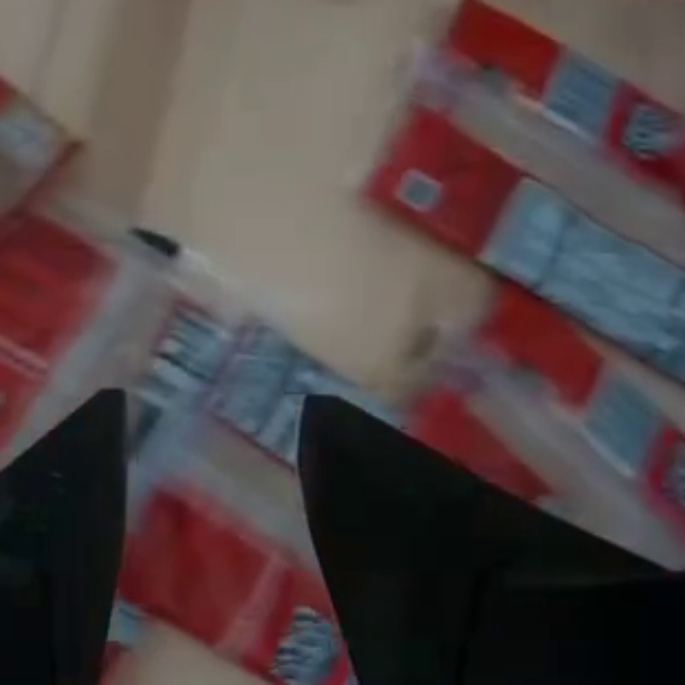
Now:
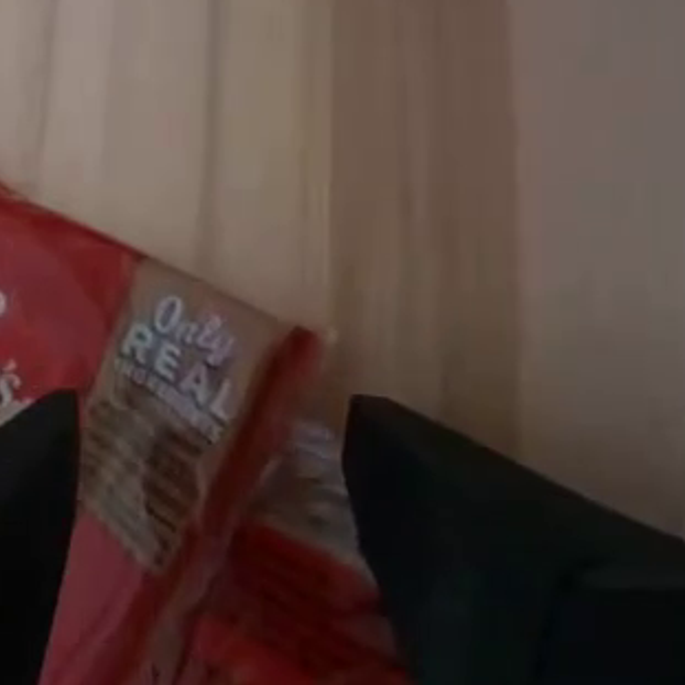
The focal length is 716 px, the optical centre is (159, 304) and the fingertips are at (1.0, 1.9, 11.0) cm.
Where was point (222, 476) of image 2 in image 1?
[31, 189]
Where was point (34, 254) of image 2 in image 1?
out of view
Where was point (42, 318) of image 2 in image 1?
out of view
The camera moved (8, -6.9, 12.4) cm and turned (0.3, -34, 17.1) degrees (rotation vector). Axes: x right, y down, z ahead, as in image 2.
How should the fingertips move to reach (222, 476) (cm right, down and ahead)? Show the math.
Same point in image 1: (31, 189)
Lens distortion: small
With the camera's turn undone = (31, 189) rotated by (-0.3, 34, -17.1) degrees = (437, 164)
Parallax in y = 164 − 476 = -312 px
Pixels from centre = 164 − 304 = -140 px
Depth = (focal length × move down − pixels from centre × move ahead) ÷ parallax = (716 × (-6.9) − (-140) × 12.4) ÷ (-312) = (-4940.4 − (-1736)) ÷ (-312) = -3204.4 ÷ (-312) = 10.3 cm
Right of the camera = (x − centre x) × depth ÷ focal length = (222 − 159) × 10.3 ÷ 716 = 0.9 cm
Down from the camera = (y − centre y) × depth ÷ focal length = (476 − 304) × 10.3 ÷ 716 = 2.5 cm
From the fingertips = (right, down, depth) − fingertips = (0.9, 2.5, 10.3) − (1.0, 1.9, 11.0) = (-0.1, 0.6, -0.7) cm
Between the fingers? yes
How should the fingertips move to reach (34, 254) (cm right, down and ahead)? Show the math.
Same point in image 1: out of view, so can't triangulate
Estimated depth ≈ 12.5 cm
Right of the camera = (x − centre x) × depth ÷ focal length = (34 − 159) × 12.5 ÷ 716 = -2.2 cm
Down from the camera = (y − centre y) × depth ÷ focal length = (254 − 304) × 12.5 ÷ 716 = -0.9 cm
From the fingertips = (right, down, depth) − fingertips = (-2.2, -0.9, 12.5) − (1.0, 1.9, 11.0) = (-3.2, -2.8, 1.5) cm
Between the fingers? no
